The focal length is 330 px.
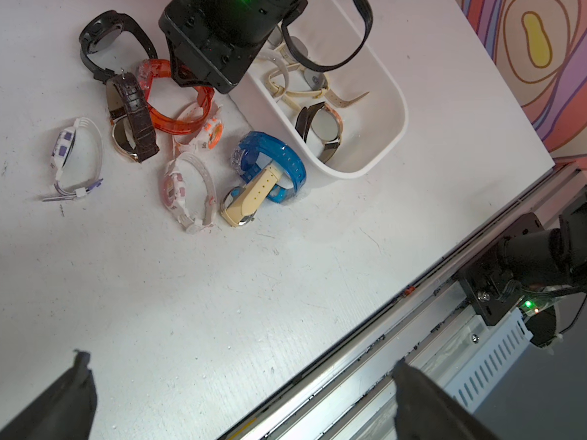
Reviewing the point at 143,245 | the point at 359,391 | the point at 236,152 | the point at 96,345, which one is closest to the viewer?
the point at 96,345

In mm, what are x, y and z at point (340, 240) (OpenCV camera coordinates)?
(48, 20, 380)

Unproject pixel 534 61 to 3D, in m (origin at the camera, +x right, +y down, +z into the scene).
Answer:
(0.420, -0.267, 0.652)

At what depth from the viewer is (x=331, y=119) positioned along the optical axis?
385 mm

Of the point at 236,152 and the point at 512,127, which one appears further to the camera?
the point at 512,127

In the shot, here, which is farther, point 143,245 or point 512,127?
point 512,127

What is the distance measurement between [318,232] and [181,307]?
0.16 meters

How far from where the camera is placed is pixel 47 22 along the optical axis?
27.5 cm

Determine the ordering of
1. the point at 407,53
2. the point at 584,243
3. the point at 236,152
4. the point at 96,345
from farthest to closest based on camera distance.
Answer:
1. the point at 407,53
2. the point at 584,243
3. the point at 236,152
4. the point at 96,345

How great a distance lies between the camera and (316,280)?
0.35 metres

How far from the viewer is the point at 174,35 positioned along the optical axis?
0.22 m

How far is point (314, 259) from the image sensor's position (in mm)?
358

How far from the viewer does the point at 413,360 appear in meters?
0.39

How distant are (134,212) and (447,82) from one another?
0.52 m

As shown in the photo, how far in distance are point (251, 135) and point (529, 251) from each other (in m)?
0.36

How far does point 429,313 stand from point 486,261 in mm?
114

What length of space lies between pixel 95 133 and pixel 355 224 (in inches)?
11.33

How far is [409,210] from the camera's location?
17.53 inches

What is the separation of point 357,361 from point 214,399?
0.15 m

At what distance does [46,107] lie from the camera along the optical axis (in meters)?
0.26

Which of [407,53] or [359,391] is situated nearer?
[359,391]

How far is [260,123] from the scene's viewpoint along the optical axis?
33.3cm

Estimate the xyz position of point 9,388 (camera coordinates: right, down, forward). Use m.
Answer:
(-0.199, 0.111, 0.208)
